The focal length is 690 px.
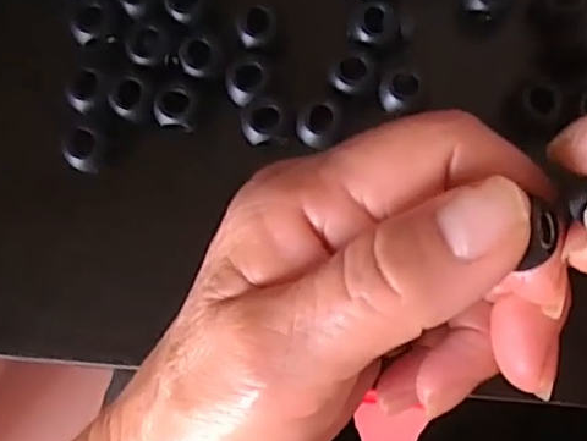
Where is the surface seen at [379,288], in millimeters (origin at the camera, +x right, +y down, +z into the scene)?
(16, 13, 126)

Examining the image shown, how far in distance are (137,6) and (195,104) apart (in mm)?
35

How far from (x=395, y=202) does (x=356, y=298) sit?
0.03 meters

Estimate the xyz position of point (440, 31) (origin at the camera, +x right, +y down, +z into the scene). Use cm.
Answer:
(4.7, -6.0, 22.3)

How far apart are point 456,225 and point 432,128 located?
0.03 meters

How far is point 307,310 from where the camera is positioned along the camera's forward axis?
5.15 inches

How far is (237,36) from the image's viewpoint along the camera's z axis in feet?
0.70

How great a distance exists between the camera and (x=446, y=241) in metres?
0.13

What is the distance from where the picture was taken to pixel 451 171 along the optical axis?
0.14 m

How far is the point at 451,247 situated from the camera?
0.411 feet

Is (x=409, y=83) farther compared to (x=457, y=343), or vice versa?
(x=409, y=83)

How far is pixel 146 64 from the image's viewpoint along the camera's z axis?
217 millimetres

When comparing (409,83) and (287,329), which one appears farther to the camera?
(409,83)

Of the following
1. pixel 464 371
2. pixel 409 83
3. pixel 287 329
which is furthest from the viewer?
pixel 409 83

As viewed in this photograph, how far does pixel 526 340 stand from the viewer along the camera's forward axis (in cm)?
15.3

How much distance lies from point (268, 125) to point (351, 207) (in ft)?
0.24

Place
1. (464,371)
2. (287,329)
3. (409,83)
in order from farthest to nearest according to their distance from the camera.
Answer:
(409,83)
(464,371)
(287,329)

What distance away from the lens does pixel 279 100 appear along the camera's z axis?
8.32 inches

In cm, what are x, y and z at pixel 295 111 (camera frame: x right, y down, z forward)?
(0.1, -3.2, 21.0)

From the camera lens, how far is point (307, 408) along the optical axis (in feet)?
0.45

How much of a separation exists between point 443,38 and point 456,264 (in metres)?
0.12
